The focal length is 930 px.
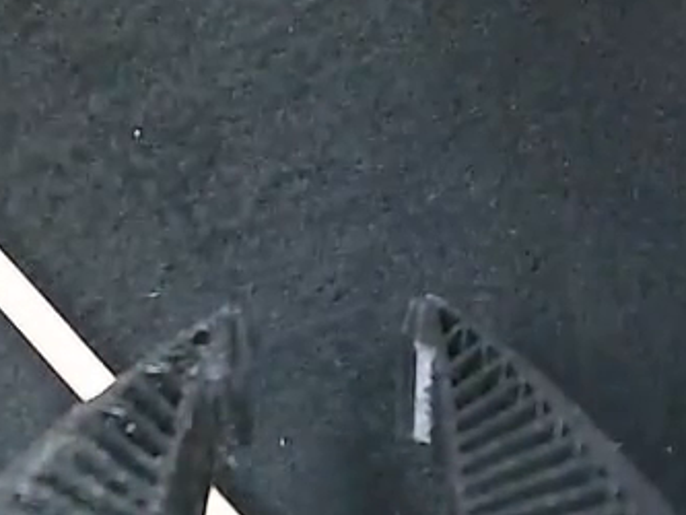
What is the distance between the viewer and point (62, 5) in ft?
0.50

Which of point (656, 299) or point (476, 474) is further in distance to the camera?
point (656, 299)

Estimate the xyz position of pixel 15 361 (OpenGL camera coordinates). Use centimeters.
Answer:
(-5.3, -1.7, -15.0)

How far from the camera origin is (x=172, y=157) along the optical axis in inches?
6.09

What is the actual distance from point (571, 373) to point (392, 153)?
4.9 centimetres

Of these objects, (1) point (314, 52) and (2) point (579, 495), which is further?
(1) point (314, 52)

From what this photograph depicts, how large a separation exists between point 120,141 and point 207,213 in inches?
0.73

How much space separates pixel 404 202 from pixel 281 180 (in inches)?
0.85

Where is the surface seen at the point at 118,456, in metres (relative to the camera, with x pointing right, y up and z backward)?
(-0.024, -0.021, -0.101)

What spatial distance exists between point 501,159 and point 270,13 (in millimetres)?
47

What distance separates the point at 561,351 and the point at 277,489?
5.4cm

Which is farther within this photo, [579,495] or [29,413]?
[29,413]

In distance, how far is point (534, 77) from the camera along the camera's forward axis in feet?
0.54

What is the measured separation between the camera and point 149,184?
154mm

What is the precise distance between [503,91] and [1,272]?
3.55 inches

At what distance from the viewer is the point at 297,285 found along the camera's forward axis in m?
0.16

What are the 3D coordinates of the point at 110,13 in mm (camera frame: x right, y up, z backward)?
(-39, 41, -154)

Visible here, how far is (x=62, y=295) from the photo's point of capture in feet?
0.50

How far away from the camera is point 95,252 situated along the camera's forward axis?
0.500 ft

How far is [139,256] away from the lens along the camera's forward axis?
153 millimetres

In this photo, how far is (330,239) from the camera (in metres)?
0.16
